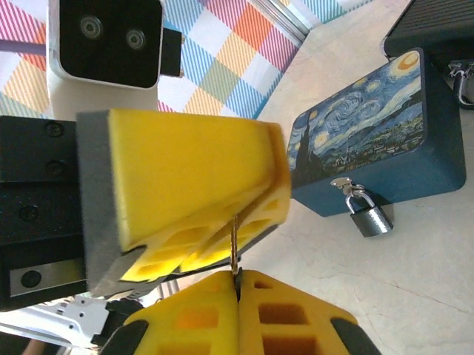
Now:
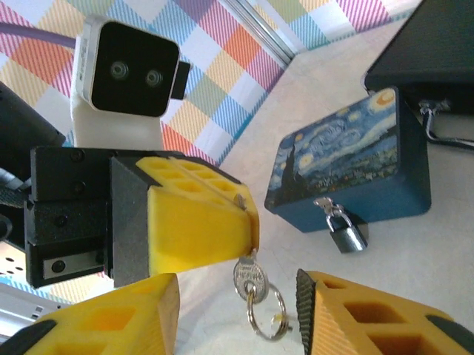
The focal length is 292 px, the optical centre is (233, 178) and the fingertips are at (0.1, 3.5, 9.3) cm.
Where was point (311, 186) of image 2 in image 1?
[327, 166]
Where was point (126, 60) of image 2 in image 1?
[97, 15]
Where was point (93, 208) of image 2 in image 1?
[73, 195]
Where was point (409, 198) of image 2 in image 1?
[439, 172]
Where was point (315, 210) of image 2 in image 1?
[333, 191]
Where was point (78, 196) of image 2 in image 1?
[54, 179]
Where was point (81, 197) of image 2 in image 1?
[58, 179]
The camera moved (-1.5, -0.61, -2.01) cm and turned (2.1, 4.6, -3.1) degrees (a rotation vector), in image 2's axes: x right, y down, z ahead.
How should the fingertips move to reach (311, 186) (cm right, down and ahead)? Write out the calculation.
In image 1: (327, 166)
Lens distortion: small
Without the rotation = (327, 166) rotated by (-2.1, -4.6, 3.1) degrees = (302, 181)
Shift in x = 302 - 311 = -9 px, too small to triangulate
Depth by eye ~ 33.2 cm
Right of the camera = (x - centre x) * depth / focal length = (311 - 233) * 33.2 / 292 = 8.9 cm
Down from the camera = (y - centre y) * depth / focal length = (186 - 178) * 33.2 / 292 = 0.9 cm
Offset = (right, down, depth) - fingertips = (8.9, 0.9, 33.2) - (0.1, 3.5, 9.3) = (8.8, -2.6, 23.9) cm
Between the fingers? no
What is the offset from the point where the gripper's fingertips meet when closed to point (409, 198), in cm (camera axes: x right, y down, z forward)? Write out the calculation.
In image 1: (439, 172)
Lens distortion: small
Without the rotation = (439, 172) rotated by (-2.1, -4.6, 3.1) degrees = (406, 193)
Shift in y = 193 - 198 = -5 px, too small to triangulate
Depth by eye ~ 27.8 cm
Right of the camera = (x - centre x) * depth / focal length = (409 - 233) * 27.8 / 292 = 16.8 cm
Down from the camera = (y - centre y) * depth / focal length = (198 - 178) * 27.8 / 292 = 1.9 cm
Offset = (right, down, depth) - fingertips = (16.8, 1.9, 27.8) - (0.1, 3.5, 9.3) = (16.7, -1.6, 18.5) cm
Between the fingers? no
